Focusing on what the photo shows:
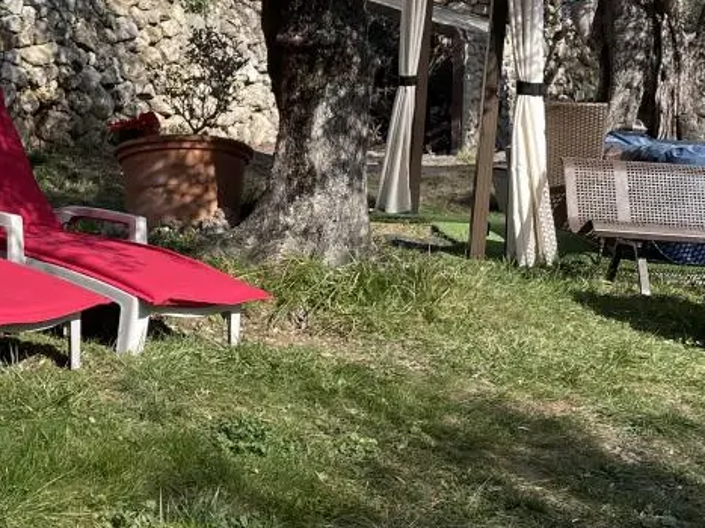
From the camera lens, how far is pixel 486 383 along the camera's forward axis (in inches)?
245

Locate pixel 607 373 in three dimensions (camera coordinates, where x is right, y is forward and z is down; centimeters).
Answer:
(102, 656, 45)

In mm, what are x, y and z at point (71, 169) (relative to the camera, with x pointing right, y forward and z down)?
(-2257, 12239, -763)

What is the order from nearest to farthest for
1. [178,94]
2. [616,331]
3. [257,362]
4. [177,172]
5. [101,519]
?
[101,519] → [257,362] → [616,331] → [177,172] → [178,94]

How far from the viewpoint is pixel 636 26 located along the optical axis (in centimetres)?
1534

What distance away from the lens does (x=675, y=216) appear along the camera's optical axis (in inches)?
353

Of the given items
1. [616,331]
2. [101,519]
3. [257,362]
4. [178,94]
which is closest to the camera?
[101,519]

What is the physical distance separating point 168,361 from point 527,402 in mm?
1374

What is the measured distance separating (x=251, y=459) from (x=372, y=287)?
2.70 meters

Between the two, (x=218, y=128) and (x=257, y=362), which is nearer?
(x=257, y=362)

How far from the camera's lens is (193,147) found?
9.81 metres

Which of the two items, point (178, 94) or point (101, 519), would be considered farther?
point (178, 94)

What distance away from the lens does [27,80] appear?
41.4ft

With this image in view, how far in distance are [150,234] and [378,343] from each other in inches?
112

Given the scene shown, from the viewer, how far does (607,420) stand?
5807 mm

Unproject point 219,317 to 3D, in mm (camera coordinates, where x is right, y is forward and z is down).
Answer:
(-608, 7044, 246)

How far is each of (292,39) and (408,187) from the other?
11.4 ft

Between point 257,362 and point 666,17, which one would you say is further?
point 666,17

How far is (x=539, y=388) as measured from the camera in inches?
244

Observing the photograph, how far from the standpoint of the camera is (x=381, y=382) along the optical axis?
19.7 feet

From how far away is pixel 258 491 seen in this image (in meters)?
4.32

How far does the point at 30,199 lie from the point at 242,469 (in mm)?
3040

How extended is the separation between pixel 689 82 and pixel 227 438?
37.4 feet
